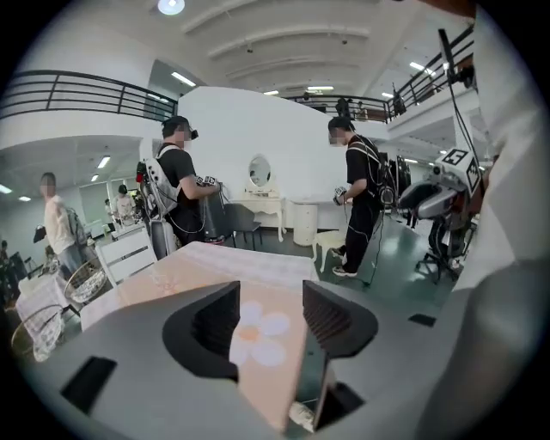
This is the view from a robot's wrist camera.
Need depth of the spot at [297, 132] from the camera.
roughly 2.10 metres

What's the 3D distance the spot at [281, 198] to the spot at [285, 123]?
roughly 1.44 metres

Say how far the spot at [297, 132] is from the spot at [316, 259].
roughly 2.19 metres

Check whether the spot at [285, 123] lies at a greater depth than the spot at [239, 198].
no

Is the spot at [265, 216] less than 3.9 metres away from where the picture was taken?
yes

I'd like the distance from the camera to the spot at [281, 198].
roughly 2.26 metres

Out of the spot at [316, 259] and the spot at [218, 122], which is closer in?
the spot at [316, 259]

